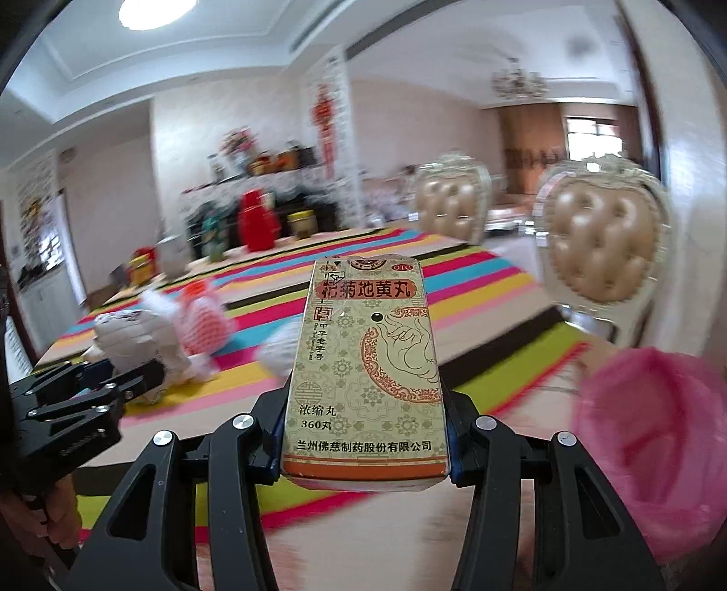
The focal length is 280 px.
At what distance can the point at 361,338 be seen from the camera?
10.2cm

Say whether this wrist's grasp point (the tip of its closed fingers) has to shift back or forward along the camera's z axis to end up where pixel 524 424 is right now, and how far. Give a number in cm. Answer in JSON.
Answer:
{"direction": "forward", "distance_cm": 6.7}

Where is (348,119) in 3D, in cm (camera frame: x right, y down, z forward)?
(-16.8, -169.3, 222.4)

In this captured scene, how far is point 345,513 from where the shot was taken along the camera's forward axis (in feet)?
0.493

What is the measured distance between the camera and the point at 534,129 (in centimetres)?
383.3

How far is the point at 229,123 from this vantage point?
234.9 centimetres

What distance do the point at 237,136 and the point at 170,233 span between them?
3.999 ft

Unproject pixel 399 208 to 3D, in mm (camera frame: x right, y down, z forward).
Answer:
(406, -1132, 3321)

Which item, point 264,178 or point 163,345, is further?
point 264,178

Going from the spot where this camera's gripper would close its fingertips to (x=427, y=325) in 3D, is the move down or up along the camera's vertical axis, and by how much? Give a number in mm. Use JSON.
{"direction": "up", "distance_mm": 27}

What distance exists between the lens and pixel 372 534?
0.436ft

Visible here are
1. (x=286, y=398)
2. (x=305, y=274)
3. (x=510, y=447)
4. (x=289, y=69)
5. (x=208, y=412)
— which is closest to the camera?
(x=510, y=447)

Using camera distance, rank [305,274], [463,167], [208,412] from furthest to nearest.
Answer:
[463,167], [305,274], [208,412]

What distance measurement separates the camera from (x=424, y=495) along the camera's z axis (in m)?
0.157

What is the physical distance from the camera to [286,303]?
1.668 feet

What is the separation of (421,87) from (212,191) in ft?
11.746

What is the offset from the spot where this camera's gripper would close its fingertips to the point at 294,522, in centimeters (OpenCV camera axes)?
(-5.0, 11.5, 1.3)

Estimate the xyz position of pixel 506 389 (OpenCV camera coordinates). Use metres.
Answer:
(0.137, 0.087, 0.240)

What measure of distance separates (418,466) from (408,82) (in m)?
4.701

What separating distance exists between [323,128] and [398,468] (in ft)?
10.292

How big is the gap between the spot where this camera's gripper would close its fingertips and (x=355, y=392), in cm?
4.3

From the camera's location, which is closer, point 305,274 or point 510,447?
point 510,447

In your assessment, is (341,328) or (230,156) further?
(230,156)

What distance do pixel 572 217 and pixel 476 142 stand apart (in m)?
4.846

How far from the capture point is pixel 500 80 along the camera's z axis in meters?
2.450

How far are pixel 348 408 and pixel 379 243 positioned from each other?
81.5 centimetres

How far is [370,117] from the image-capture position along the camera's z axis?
3277 millimetres
